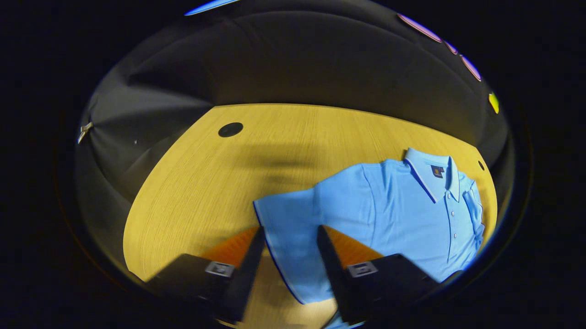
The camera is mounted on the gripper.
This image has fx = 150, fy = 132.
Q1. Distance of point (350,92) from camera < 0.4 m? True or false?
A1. True

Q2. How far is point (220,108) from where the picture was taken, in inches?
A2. Roughly 13.5 in

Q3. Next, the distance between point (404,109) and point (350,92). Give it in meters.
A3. Roughly 0.153 m

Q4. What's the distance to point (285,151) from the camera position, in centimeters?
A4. Roughly 23.0 cm

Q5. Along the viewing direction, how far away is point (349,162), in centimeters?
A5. Roughly 21.1 cm

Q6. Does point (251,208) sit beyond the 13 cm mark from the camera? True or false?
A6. True

